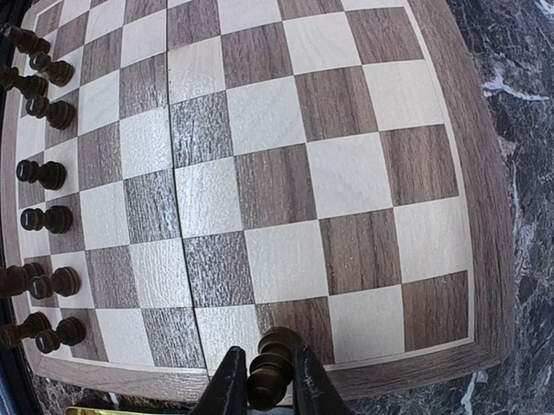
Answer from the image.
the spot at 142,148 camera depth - 127 millimetres.
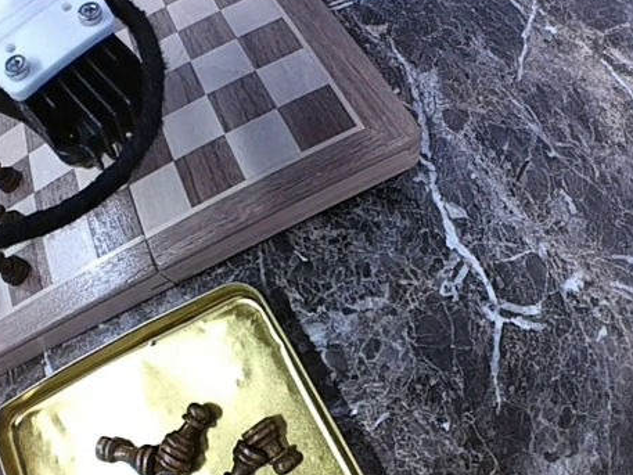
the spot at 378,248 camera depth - 240 millimetres.
